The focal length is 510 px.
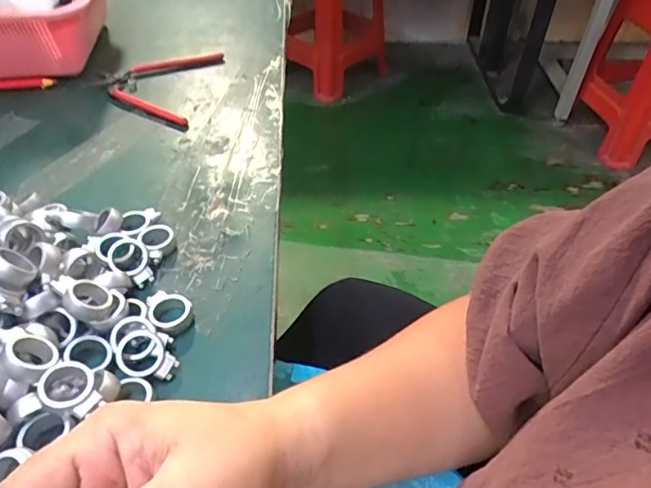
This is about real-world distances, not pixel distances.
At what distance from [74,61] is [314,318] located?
1.212ft

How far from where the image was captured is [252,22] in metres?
0.639

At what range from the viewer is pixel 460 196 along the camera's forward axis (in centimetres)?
150.5

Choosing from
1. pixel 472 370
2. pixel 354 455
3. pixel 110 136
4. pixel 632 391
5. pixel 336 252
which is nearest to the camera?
pixel 632 391

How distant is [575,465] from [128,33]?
2.106ft

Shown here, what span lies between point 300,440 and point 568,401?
0.359 feet

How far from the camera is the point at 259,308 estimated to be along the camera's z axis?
1.067 ft

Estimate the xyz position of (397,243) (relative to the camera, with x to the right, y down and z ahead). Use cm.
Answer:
(19.7, -0.1, 139.5)

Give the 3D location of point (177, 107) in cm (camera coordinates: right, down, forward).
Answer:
(-14.5, -13.3, 49.9)

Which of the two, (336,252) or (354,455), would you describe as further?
(336,252)

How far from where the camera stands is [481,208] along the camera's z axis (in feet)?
4.886

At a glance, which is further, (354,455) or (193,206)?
(193,206)

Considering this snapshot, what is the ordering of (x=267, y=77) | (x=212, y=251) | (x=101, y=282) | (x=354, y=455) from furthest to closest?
(x=267, y=77)
(x=212, y=251)
(x=101, y=282)
(x=354, y=455)

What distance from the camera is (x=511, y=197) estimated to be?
4.954ft

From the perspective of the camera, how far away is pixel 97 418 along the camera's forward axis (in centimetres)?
19.0

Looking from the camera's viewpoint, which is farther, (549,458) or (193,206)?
(193,206)

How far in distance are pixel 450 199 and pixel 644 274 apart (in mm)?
1331

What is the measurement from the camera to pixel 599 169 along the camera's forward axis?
1.663 metres

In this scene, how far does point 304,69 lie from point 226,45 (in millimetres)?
1164

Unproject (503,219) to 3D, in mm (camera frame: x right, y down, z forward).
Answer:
(519, -70, 1492)

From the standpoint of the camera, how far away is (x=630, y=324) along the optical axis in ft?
0.677

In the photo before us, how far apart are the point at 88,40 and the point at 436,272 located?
3.295 ft

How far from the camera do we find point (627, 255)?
0.686 feet
